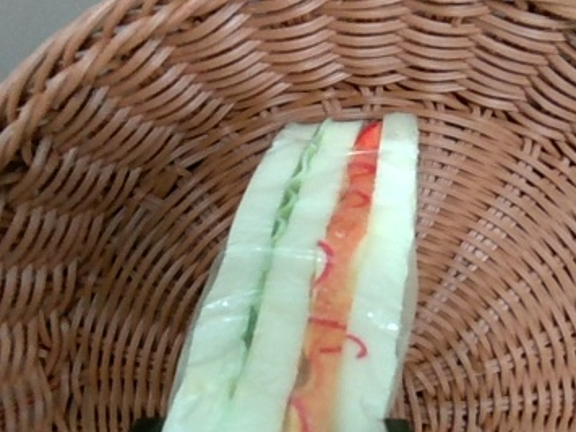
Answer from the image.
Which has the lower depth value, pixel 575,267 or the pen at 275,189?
No pen in this image
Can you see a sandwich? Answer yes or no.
Yes
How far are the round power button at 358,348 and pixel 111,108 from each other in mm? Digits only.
Not in the image
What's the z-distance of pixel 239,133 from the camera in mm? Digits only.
219
